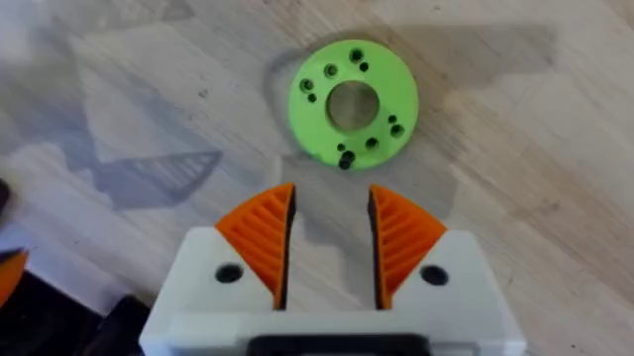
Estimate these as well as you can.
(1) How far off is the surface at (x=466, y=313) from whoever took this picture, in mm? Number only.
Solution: 100
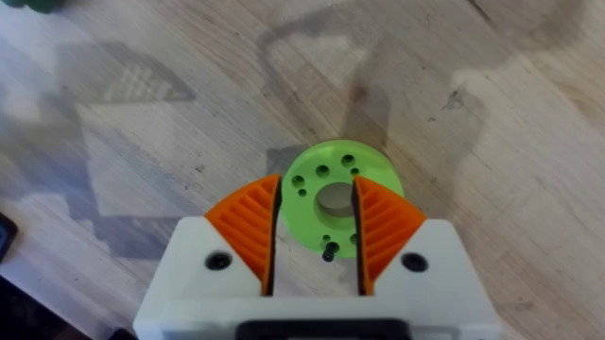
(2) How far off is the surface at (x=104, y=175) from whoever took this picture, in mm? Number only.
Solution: 285
